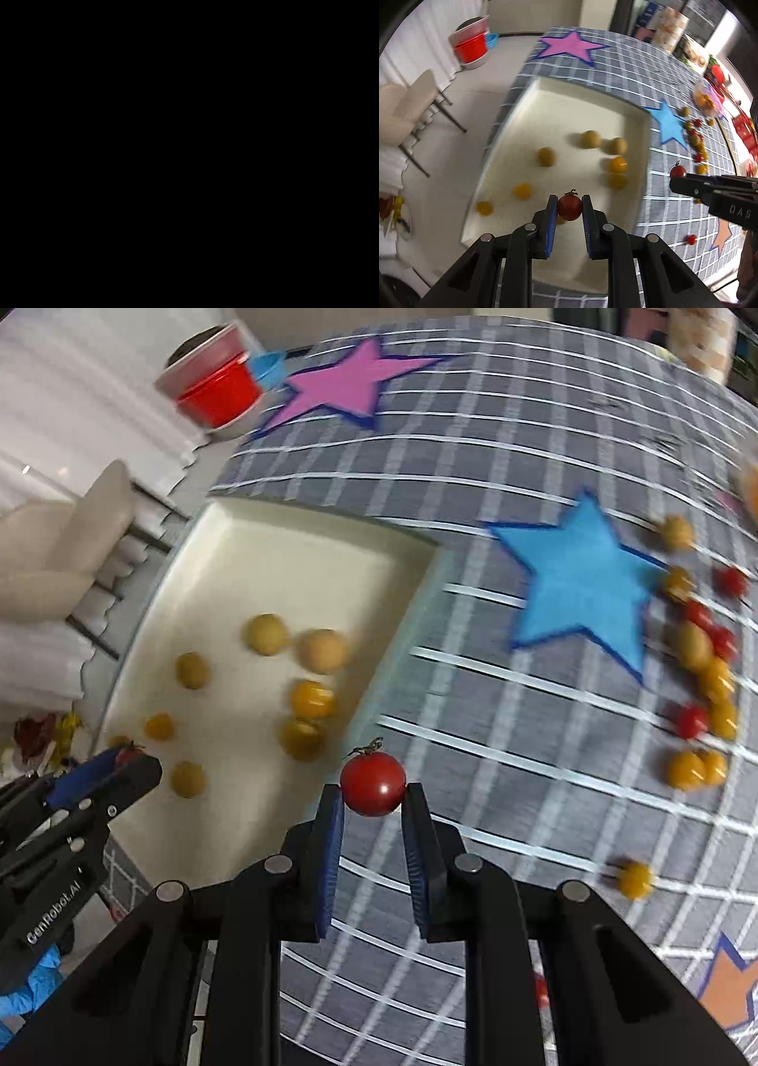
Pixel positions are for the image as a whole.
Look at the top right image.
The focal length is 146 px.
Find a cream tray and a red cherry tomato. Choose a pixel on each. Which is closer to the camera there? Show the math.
Cream tray: at (580, 92), depth: about 23.5 cm
Red cherry tomato: at (569, 210), depth: about 11.1 cm
Comparison: 11.1 < 23.5
Closer to the camera: red cherry tomato
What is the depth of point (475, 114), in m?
0.85
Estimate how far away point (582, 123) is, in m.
0.23
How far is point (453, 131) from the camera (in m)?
0.80
